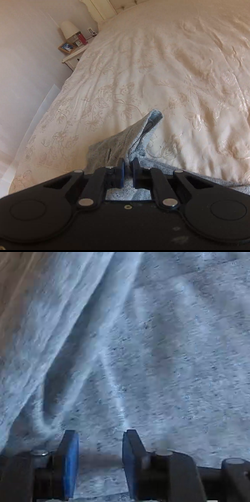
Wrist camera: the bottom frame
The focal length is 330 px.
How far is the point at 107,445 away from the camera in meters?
0.180

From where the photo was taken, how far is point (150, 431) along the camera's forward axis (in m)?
0.203

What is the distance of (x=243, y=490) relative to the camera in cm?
8.1

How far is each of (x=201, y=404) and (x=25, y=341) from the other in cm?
13.5

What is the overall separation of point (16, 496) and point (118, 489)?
10.4cm

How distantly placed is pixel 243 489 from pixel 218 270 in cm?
21.7

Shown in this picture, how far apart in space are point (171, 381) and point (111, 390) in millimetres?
41

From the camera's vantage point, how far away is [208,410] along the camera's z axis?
209mm

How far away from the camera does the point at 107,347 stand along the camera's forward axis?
224 millimetres

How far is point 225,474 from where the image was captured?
9.5 centimetres

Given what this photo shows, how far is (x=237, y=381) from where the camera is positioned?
0.711ft

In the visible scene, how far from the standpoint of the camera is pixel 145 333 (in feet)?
0.756

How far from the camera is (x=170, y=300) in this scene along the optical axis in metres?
0.242

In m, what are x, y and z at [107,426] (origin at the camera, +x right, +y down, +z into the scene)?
(-0.010, 0.029, 0.186)

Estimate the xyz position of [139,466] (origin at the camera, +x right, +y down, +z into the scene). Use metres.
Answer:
(0.005, 0.031, 0.111)

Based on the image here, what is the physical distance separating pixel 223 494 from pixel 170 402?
0.119 metres

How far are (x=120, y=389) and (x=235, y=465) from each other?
0.124 metres

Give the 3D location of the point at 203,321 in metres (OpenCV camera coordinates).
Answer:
(0.059, -0.041, 0.235)
